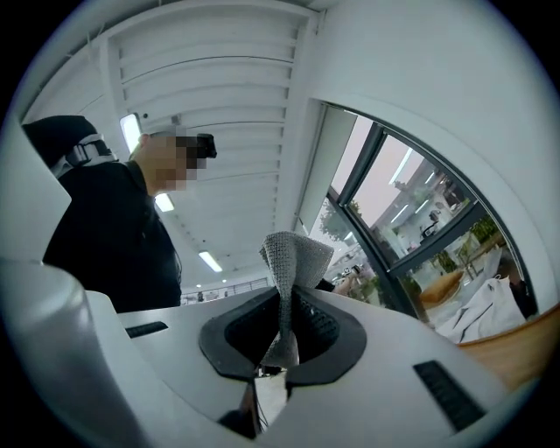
Please tell me the depth of point (241,154) as seen from the camera. Answer in meters. Format: JSON
Answer:
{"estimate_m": 1.59}
Of point (249,219) and point (346,301), which has the smaller depth? Format: JSON
Answer:
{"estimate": "point (346,301)"}
Check whether point (307,139) lies at a greater depth than point (364,194). Format: JSON
Answer:
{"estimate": true}
What is the distance between the camera and point (194,244) in meters? Format: JSON
Answer:
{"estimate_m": 2.43}
Tell me the distance from the viewpoint to point (321,153). Answer in meters. Format: JSON
Answer:
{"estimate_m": 1.41}
how far is point (249,219) from point (307,139) in real life
Answer in meters. Format: JSON
Answer:
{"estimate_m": 1.76}
For the log: distance between point (346,301) and point (241,154) in meters? Format: JSON
Answer:
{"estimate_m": 1.90}
